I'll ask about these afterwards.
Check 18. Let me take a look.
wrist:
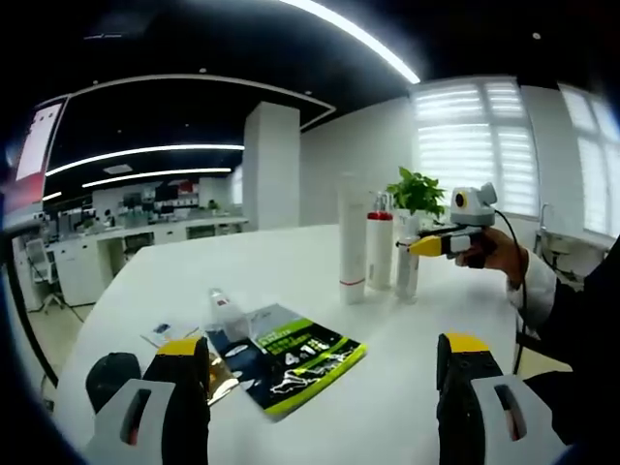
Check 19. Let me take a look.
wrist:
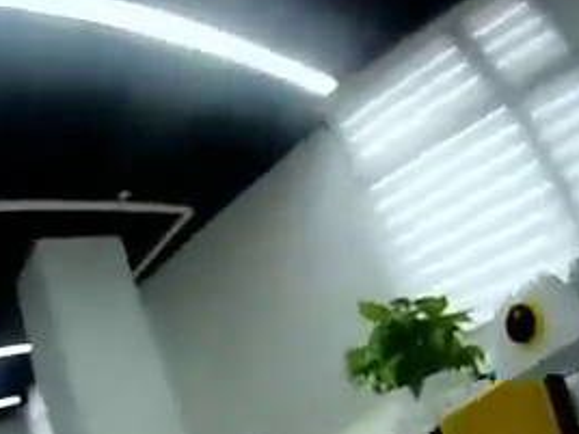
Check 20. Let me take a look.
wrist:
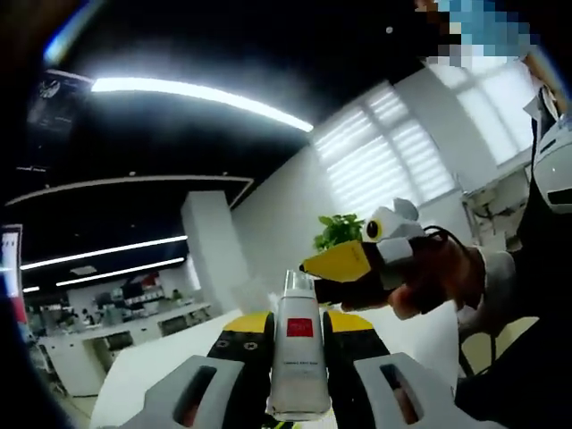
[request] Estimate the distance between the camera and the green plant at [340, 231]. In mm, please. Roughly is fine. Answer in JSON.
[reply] {"answer_mm": 1062}
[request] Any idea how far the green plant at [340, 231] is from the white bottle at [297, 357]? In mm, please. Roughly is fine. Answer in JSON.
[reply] {"answer_mm": 1021}
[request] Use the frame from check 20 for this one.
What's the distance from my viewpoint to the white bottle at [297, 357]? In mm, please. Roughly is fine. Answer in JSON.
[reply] {"answer_mm": 74}
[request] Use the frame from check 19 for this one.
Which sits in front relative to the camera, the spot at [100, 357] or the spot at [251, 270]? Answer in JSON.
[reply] {"answer": "spot at [100, 357]"}
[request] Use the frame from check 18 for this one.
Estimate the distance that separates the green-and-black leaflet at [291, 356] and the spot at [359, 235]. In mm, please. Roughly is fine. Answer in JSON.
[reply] {"answer_mm": 176}
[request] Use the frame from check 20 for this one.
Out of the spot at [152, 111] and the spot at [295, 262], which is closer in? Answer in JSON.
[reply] {"answer": "spot at [152, 111]"}
